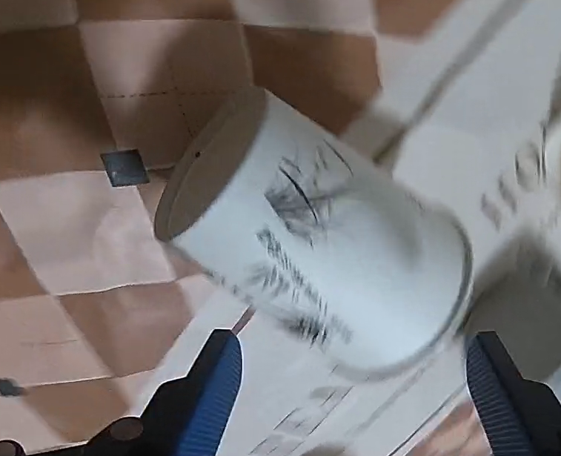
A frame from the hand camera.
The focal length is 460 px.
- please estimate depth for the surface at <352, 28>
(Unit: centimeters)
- Its depth is about 16.4 cm.
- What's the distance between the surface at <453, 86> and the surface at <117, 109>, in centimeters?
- Around 14.6 cm, point to point.
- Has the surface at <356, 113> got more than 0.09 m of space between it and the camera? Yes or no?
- Yes
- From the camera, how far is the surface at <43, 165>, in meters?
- Estimated at 0.153 m.
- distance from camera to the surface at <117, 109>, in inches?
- Estimated at 6.0 in.
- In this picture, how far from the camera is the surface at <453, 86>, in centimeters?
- Roughly 19.4 cm.
